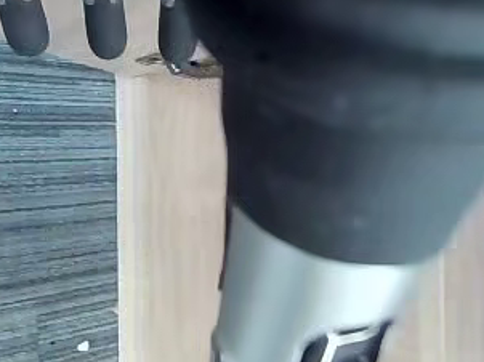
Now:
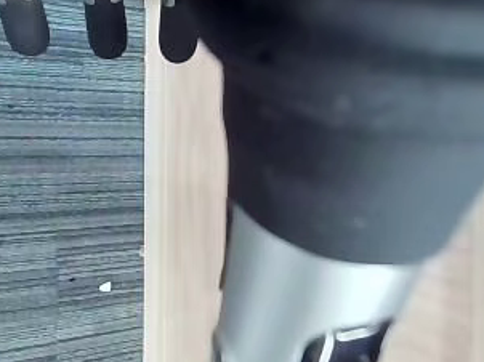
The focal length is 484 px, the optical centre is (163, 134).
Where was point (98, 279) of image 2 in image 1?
[76, 339]
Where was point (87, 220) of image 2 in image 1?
[64, 284]
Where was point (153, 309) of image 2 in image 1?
[128, 361]
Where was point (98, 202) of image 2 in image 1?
[74, 266]
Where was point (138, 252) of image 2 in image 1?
[113, 309]
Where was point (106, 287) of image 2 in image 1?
[84, 346]
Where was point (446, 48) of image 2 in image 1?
on the gripper
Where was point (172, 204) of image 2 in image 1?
[145, 266]
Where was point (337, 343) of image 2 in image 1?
on the gripper
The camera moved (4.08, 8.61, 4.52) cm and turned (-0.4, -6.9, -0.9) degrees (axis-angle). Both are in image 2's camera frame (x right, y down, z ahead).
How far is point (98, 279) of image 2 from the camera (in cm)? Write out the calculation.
Same point in image 1: (76, 339)
Lens distortion: small
With the camera's turn undone = (76, 339) rotated by (0.4, 6.9, 0.9) degrees = (132, 331)
Parallax in y = 331 - 279 = 52 px
Pixels from centre = 331 - 134 = 197 px
Depth = (focal length × move down - pixels from centre × move ahead) / parallax = (484 × 8.61 - 197 × 4.52) / 52 = (4167.24 - 890.44) / 52 = 3276.8 / 52 = 63.0 cm
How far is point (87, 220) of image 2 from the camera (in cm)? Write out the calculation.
Same point in image 1: (64, 284)
Lens distortion: small
With the camera's turn undone = (64, 284) rotated by (0.4, 6.9, 0.9) degrees = (121, 277)
Parallax in y = 277 - 220 = 57 px
Pixels from centre = 277 - 134 = 143 px
Depth = (focal length × move down - pixels from centre × move ahead) / parallax = (484 × 8.61 - 143 × 4.52) / 57 = (4167.24 - 646.36) / 57 = 3520.88 / 57 = 61.8 cm
